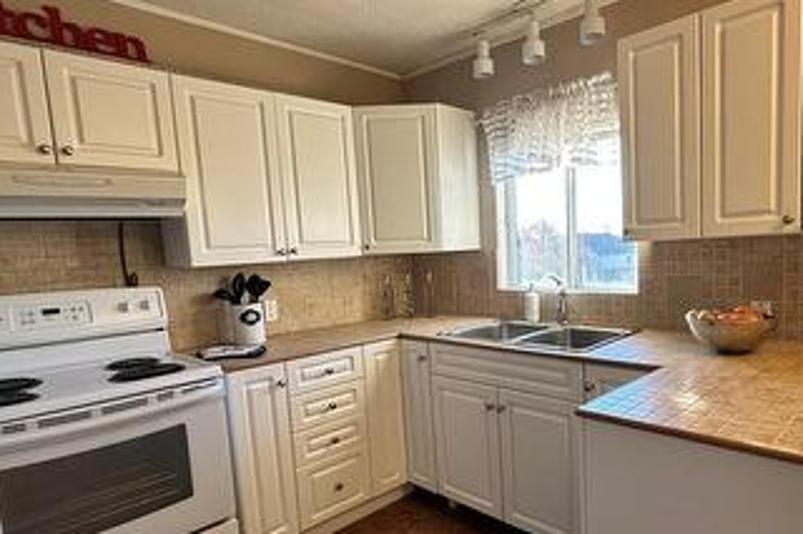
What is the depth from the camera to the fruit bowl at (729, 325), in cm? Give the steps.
Opposite edges: (687, 326), (775, 317)
Physical span parallel to the image plane ≈ 30.6 cm
Span in pixels = √((775 − 687)² + (326 − 317)²) = 88 px
Focal length ≈ 520 px
Distance = focal length × physical span ÷ span in pixels = 520 × 30.6 ÷ 88 = 180.8 cm
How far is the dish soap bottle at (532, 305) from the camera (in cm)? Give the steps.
Opposite edges: (531, 284), (531, 322)
Physical span parallel to the image plane ≈ 20.6 cm
Span in pixels = 322 − 284 = 38 px
Distance = focal length × physical span ÷ span in pixels = 520 × 20.6 ÷ 38 = 281.9 cm
